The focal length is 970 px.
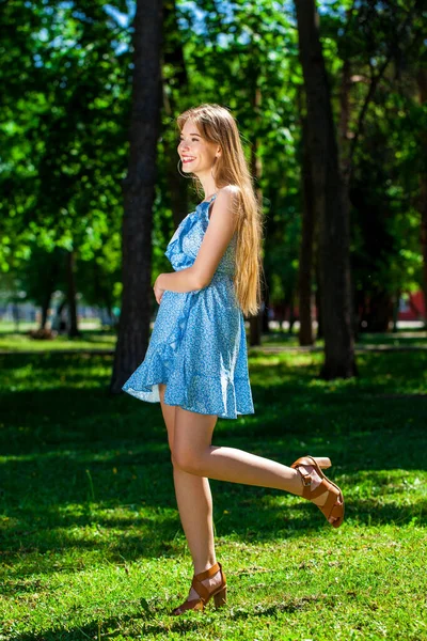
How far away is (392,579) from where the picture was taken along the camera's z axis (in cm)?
426

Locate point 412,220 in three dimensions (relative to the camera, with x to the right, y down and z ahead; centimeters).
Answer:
(824, -413, 4012)

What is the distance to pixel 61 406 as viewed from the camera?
13.0 meters

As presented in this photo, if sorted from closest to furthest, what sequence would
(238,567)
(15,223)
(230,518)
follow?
(238,567)
(230,518)
(15,223)

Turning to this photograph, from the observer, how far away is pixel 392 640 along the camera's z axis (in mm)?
3453

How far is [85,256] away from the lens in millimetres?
35656

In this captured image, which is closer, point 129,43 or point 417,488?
point 417,488

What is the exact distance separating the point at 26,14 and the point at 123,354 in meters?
9.60

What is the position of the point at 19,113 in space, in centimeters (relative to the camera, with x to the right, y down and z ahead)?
(-458, -488, 2292)

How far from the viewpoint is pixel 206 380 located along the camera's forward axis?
12.8 ft

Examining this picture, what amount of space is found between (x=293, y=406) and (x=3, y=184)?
12578 millimetres

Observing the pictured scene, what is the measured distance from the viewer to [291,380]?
51.3 ft

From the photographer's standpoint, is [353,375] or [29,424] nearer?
[29,424]

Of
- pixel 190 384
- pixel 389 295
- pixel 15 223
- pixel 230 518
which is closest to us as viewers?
pixel 190 384

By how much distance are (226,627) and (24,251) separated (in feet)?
102

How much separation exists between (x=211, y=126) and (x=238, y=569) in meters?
2.22

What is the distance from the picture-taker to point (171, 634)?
3.67 m

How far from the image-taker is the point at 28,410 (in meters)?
12.8

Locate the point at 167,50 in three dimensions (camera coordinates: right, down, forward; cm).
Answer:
(-92, -536, 1930)

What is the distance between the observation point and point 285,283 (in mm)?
47250

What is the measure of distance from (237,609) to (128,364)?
994cm

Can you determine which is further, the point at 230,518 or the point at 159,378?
the point at 230,518

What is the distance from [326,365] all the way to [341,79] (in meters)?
5.99
